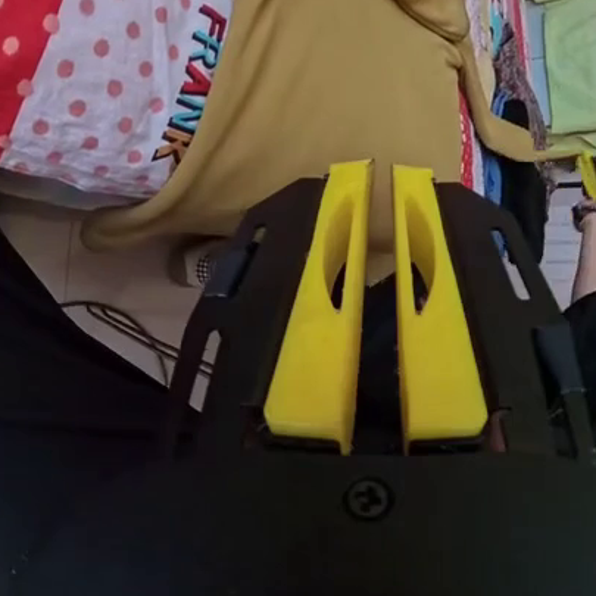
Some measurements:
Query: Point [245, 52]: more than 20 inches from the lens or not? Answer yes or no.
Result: No.
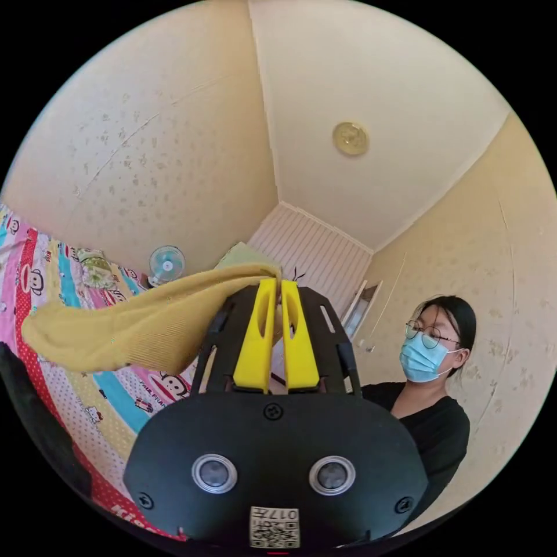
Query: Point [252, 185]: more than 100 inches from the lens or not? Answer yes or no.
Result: No.
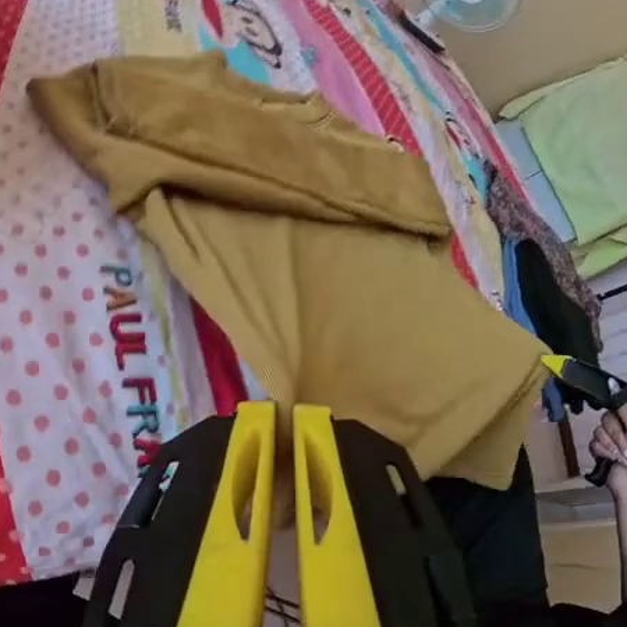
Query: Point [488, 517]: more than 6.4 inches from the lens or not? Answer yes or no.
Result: Yes.
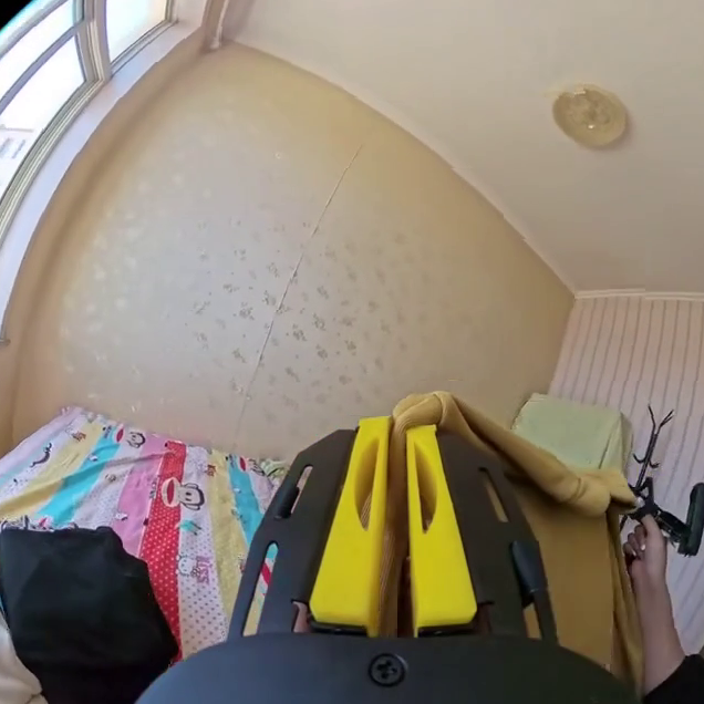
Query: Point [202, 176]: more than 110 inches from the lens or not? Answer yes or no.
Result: No.
